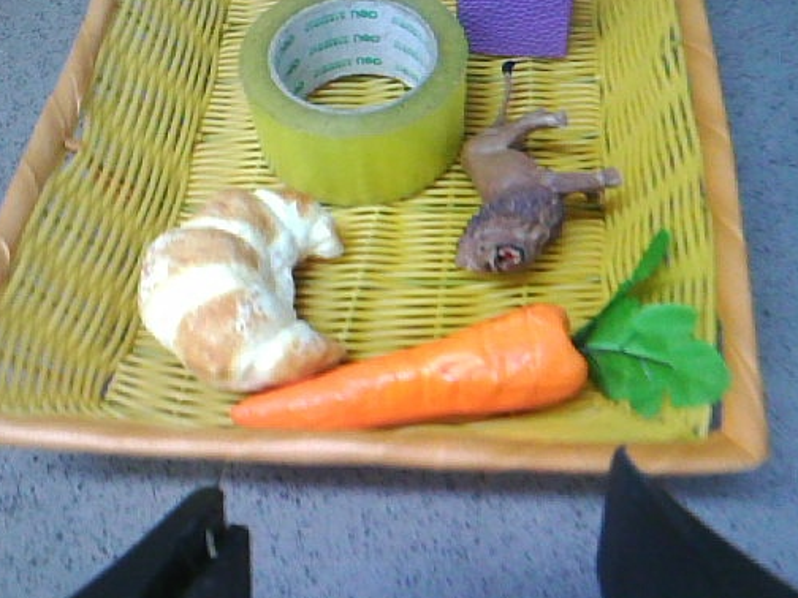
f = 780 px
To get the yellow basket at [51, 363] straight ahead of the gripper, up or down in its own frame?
Down.
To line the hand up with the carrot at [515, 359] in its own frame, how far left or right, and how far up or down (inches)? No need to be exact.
2 in right, then 2 in down.
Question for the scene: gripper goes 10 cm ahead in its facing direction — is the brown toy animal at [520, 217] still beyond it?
Yep.
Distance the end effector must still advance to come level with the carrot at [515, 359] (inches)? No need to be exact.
7 in.
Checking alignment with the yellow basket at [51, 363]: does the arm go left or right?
Left.
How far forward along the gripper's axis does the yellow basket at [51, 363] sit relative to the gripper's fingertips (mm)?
188 mm.
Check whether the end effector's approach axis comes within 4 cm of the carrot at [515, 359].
Nope.
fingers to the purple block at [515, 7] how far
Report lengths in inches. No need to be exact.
14 in.
